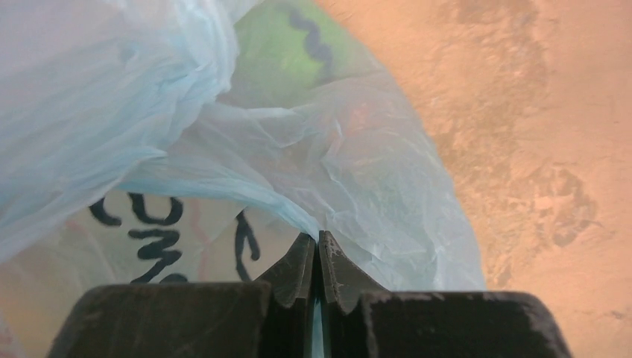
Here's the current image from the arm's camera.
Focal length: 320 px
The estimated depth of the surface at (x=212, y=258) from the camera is 28.2 centimetres.
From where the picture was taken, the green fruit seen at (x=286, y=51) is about 27.6 centimetres away.
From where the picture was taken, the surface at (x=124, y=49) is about 25.4 centimetres away.
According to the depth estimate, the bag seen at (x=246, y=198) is 27.9 centimetres from the camera.
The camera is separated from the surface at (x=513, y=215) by 30.5 centimetres.
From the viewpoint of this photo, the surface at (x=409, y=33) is 28.3 centimetres away.
